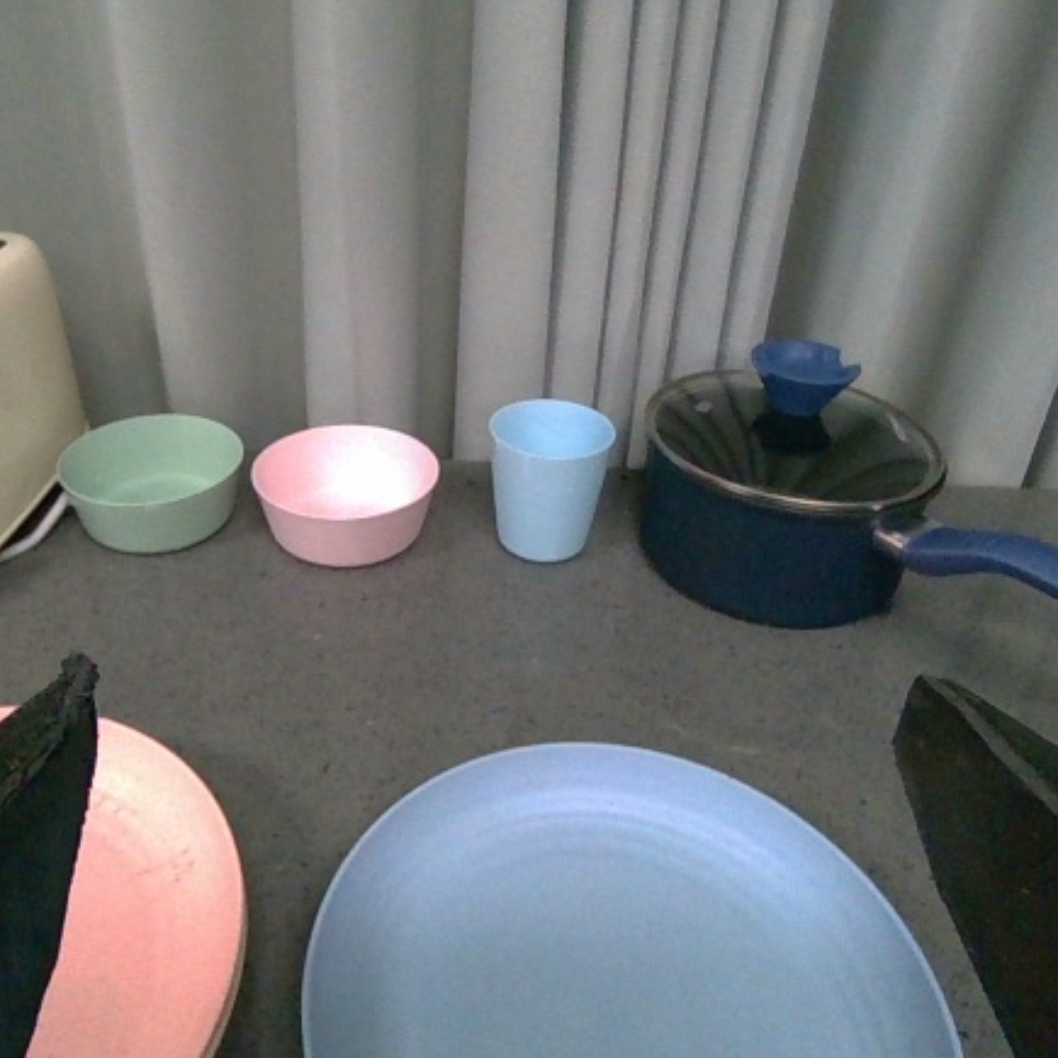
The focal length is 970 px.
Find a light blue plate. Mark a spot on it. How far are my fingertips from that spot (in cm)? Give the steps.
Where the fingertips would meet: at (485, 703), depth ≈ 10.0 cm
Light blue plate: at (628, 925), depth ≈ 37.9 cm
Forward = object depth - fingertip depth = 37.9 - 10.0 = 27.9 cm
Right of the fingertips ≈ 7.8 cm
Down from the fingertips ≈ 15.0 cm
Distance = √(forward² + right² + down²) = √(27.9² + 7.8² + 15.0²) = 32.6 cm
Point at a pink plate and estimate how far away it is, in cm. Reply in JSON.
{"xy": [154, 876], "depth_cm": 38.6}
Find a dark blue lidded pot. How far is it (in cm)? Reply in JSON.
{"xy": [786, 487], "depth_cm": 51.4}
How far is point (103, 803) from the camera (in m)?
0.411
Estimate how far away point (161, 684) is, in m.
0.505
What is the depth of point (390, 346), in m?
0.676
